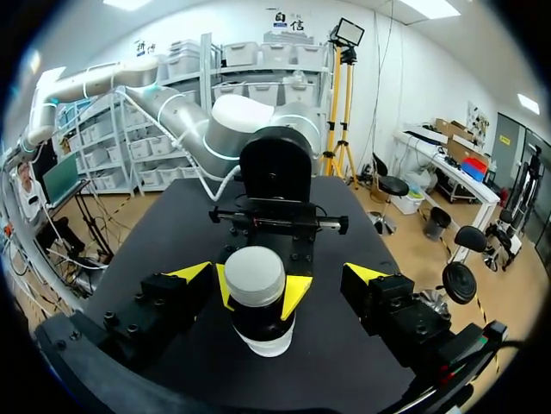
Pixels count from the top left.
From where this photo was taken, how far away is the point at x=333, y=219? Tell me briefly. Looking through the camera, the point at x=333, y=219 is about 17.4 cm away.
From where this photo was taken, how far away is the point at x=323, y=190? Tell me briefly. Looking through the camera, the point at x=323, y=190 is about 59.5 cm away.
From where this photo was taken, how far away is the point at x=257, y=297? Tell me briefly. Looking through the camera, the point at x=257, y=297 is about 9.8 cm away.
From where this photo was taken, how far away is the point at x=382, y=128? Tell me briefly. Looking through the camera, the point at x=382, y=128 is about 203.9 cm away.
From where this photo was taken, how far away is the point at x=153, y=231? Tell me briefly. Looking through the camera, the point at x=153, y=231 is about 40.4 cm away.
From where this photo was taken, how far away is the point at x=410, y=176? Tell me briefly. Looking through the camera, the point at x=410, y=176 is about 209.7 cm away.
